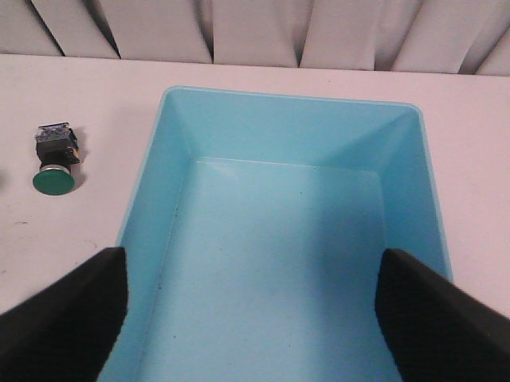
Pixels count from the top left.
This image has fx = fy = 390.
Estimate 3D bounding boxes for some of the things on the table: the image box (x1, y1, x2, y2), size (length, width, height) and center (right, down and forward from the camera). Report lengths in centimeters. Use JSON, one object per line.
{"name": "green push button switch", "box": [33, 166, 75, 195], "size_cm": [3.7, 1.3, 3.4], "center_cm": [-21.0, -0.8, 41.6]}

